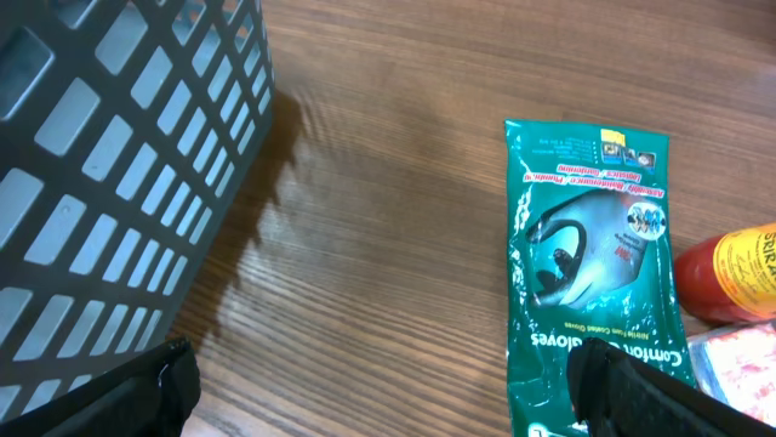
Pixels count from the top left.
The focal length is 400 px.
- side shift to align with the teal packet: right: 15.3cm
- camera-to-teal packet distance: 30.1cm
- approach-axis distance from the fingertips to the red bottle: 15.1cm
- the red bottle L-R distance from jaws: right: 22.7cm
